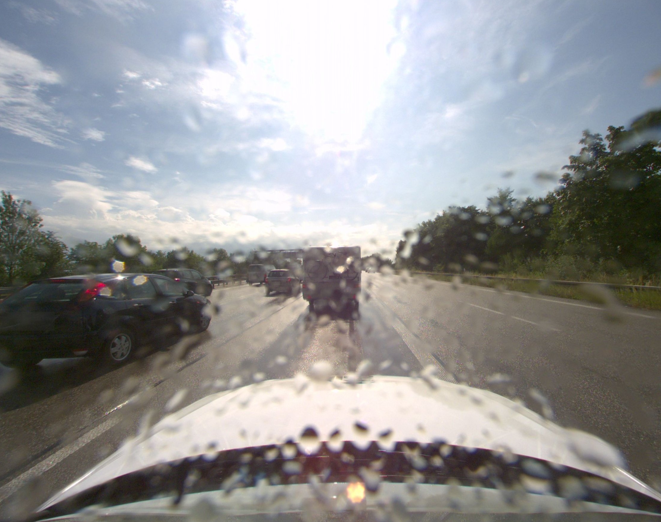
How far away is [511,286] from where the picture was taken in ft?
57.8

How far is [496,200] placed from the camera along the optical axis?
30.2m

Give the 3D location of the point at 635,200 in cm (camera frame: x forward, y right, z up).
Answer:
(1290, 1444, 283)

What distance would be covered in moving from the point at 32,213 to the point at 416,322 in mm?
47095

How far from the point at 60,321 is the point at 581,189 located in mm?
20168

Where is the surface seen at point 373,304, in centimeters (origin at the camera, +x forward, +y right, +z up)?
(1179, 183, -180)

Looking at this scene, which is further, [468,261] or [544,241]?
[468,261]

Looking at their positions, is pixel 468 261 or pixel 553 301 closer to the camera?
pixel 553 301

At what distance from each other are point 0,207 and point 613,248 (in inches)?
2150

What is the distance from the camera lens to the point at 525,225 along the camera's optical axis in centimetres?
2978

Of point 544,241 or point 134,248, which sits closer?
point 544,241

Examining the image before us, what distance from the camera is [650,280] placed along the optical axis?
38.6 ft

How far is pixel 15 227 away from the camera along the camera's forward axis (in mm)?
33993

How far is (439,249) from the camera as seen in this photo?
1769 inches

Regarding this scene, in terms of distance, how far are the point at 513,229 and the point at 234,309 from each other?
30.1 m

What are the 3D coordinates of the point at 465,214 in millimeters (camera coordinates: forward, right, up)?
(33213, 15980, 5365)

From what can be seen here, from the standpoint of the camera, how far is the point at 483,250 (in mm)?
31695

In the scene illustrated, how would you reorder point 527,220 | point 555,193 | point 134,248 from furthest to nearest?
point 134,248
point 527,220
point 555,193

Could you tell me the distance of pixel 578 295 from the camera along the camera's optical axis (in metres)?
12.4

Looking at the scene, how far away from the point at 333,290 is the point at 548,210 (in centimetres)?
2946

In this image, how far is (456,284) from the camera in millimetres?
23464

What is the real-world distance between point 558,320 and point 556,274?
13.7m

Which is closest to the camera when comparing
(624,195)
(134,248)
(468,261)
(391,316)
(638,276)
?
(391,316)
